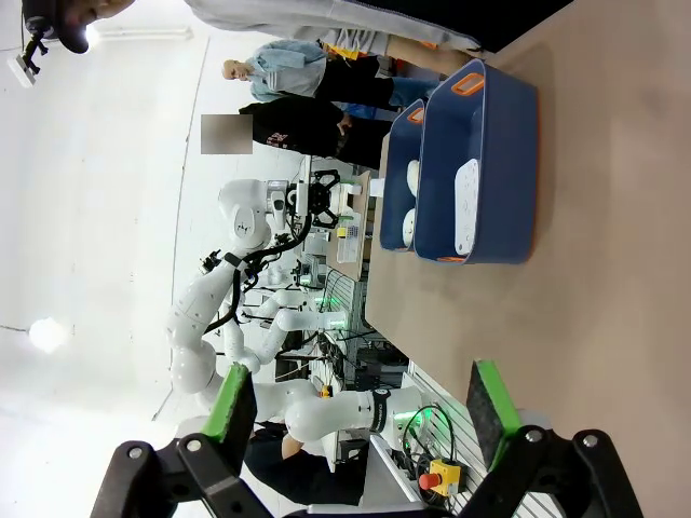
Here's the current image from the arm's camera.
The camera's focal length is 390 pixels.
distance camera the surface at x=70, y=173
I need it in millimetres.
I'd say 4313 millimetres.
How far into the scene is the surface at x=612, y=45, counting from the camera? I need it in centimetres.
The surface at x=612, y=45 sits about 30.7 centimetres away.
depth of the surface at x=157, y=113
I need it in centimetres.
About 462.6 centimetres.
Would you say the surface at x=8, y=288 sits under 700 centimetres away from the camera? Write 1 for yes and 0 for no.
1
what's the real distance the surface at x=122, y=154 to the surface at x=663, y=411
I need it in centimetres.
roughly 565.7 centimetres
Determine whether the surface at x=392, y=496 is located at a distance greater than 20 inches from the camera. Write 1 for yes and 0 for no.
1
